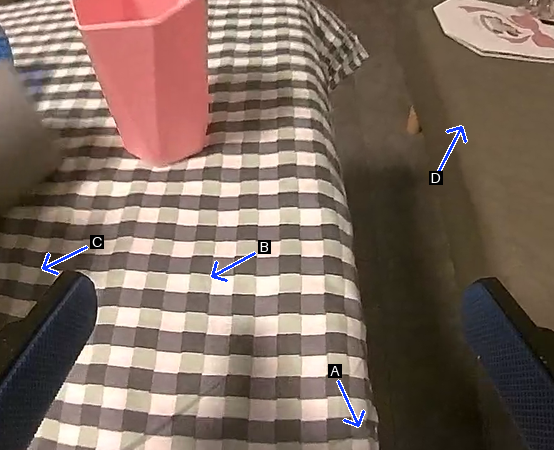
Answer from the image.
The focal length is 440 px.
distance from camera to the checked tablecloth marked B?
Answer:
Roughly 19.8 cm.
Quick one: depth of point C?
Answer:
Roughly 20.0 cm.
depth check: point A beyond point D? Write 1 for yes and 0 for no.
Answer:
0
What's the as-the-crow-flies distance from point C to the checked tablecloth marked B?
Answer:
Roughly 8.8 cm.
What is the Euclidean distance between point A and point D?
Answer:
Roughly 50.3 cm.
